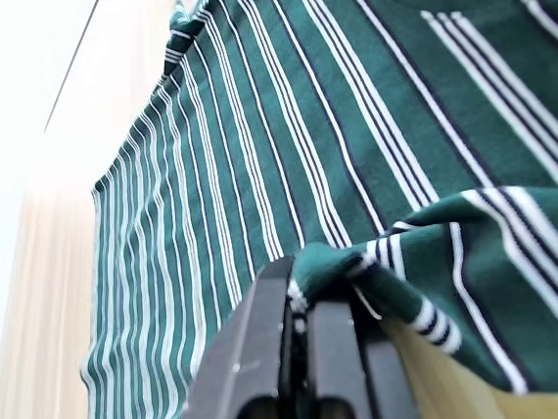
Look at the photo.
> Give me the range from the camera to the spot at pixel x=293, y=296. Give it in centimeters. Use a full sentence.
From where the picture was taken, the spot at pixel x=293, y=296 is about 6.8 cm away.
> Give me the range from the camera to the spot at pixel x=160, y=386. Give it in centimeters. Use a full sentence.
The range from the camera to the spot at pixel x=160, y=386 is 18.6 cm.
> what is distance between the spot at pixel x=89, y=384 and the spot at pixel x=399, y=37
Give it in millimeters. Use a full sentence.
The direct distance between the spot at pixel x=89, y=384 and the spot at pixel x=399, y=37 works out to 344 mm.
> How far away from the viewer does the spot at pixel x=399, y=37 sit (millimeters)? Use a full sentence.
From the lens, the spot at pixel x=399, y=37 is about 123 mm away.
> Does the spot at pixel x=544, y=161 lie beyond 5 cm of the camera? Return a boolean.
true
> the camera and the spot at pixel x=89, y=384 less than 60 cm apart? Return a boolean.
true
